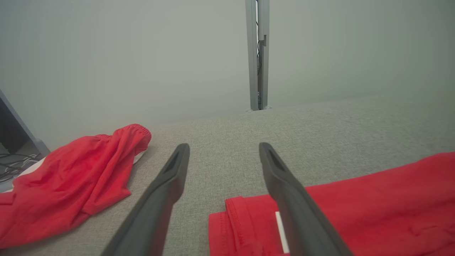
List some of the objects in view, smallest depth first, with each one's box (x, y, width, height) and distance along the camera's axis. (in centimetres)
- red cloth: [209, 153, 246, 103]; 14.4 cm
- red cloth: [0, 124, 151, 124]; 26.9 cm

